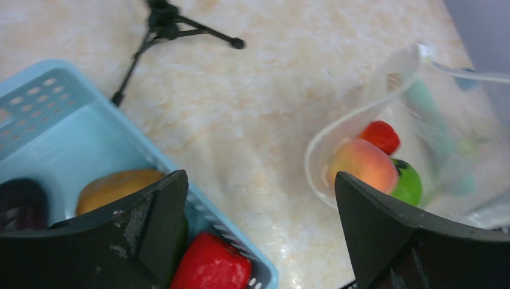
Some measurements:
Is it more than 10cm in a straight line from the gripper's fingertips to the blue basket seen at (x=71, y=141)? Yes.
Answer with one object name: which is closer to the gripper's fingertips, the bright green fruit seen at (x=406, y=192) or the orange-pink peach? The orange-pink peach.
